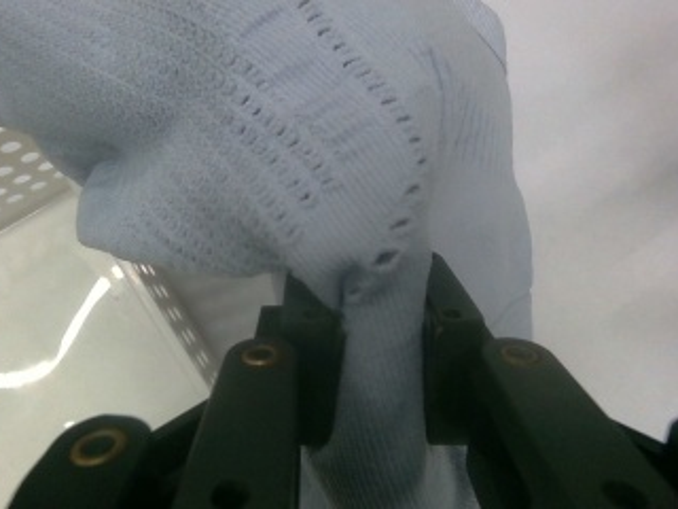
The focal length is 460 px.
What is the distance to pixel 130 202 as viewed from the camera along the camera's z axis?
9.1cm

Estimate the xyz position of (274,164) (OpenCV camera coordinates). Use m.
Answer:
(-0.012, -0.016, 0.082)

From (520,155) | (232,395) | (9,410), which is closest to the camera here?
(232,395)

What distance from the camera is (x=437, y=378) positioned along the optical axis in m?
0.08

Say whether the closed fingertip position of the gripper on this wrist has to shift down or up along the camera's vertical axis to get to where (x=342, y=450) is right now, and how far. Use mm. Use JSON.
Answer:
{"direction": "down", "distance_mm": 30}

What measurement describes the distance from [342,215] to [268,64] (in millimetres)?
30

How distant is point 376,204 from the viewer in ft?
0.27

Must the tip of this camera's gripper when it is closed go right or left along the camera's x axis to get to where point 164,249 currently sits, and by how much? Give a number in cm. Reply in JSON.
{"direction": "left", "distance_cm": 3.8}

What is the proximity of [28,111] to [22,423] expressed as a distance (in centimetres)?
25.6

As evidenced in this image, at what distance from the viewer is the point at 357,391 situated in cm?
8.6

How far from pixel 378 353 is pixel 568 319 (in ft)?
0.92

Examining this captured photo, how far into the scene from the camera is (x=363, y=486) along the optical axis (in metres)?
0.09

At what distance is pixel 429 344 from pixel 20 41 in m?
0.10

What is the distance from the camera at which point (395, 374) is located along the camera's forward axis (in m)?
0.09

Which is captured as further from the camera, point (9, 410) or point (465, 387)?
point (9, 410)

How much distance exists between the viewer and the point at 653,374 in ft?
1.08

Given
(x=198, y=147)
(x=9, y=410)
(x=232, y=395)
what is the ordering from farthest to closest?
(x=9, y=410)
(x=198, y=147)
(x=232, y=395)

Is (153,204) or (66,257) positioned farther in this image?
(66,257)

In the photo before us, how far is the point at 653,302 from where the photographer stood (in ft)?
1.08

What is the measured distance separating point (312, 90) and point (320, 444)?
0.212 feet

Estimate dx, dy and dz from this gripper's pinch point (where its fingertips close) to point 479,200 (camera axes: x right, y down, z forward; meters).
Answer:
(0.033, -0.022, 0.008)

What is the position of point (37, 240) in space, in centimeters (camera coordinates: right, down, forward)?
(-18.6, -0.9, 27.3)

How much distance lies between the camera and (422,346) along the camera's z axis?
87 millimetres

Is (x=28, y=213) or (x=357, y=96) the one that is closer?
(x=357, y=96)

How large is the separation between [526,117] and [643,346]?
7.03 inches

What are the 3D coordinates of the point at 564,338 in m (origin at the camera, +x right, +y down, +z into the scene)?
(0.153, 0.057, 0.320)

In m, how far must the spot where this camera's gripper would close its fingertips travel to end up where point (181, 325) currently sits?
0.16
